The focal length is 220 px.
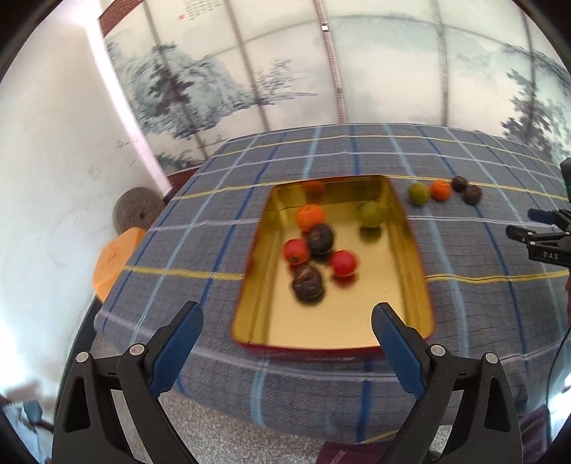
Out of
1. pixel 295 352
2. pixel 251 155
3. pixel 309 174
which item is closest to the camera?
pixel 295 352

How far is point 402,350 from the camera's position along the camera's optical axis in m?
0.071

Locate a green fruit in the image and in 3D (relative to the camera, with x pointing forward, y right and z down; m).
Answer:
(418,193), at (0.277, 0.195, -0.071)

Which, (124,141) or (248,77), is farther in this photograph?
(124,141)

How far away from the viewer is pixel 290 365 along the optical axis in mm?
191

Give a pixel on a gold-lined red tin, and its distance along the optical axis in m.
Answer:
(410,250), 0.210 m

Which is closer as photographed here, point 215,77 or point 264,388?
point 264,388

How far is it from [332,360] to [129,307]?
326mm

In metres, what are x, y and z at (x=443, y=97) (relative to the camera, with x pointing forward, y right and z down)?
(0.611, 0.681, -0.627)

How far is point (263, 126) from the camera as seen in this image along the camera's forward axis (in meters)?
1.148

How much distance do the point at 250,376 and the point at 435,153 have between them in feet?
1.779

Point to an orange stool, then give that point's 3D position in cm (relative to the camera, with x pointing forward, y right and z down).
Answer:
[114,260], at (68.6, -69.6, 7.6)

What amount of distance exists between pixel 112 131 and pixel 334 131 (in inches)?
62.82

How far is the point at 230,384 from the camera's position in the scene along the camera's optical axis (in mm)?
185

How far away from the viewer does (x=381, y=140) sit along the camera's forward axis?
0.472 metres

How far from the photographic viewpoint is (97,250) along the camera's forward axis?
1.093 m

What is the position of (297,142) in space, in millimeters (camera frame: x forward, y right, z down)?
(556, 30, -271)

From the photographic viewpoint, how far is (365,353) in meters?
0.150

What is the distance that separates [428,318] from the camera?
5.74 inches

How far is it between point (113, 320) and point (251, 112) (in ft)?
3.944
